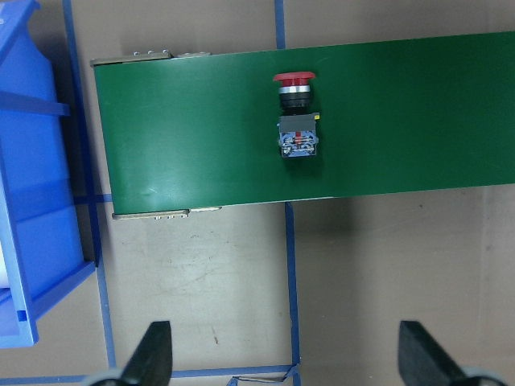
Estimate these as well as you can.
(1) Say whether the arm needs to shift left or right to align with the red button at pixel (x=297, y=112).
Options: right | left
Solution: right
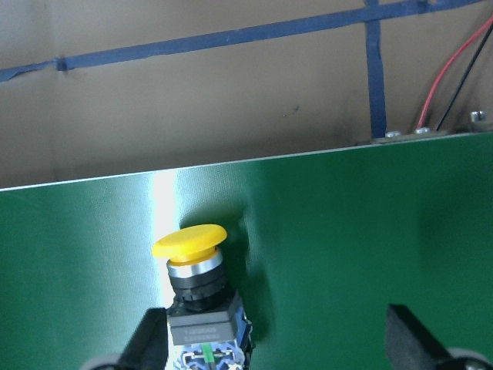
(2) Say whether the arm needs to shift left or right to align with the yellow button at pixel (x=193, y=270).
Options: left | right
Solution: left
